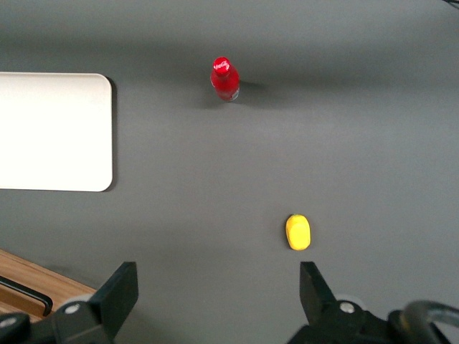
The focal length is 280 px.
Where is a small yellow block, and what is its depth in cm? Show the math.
Pixel: (297, 226)
Opposite edges: (295, 214), (300, 249)
Size in pixels = √((300 - 295)² + (249 - 214)²) = 35 px
True size ≈ 7.7 cm
Distance from the camera = focal length · true size / size in pixels = 280 · 7.7 / 35 = 61.6 cm
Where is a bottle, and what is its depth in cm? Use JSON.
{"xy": [225, 75], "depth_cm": 45.0}
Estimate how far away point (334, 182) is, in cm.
62.1
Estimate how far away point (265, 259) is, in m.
0.64
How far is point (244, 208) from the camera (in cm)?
63.1
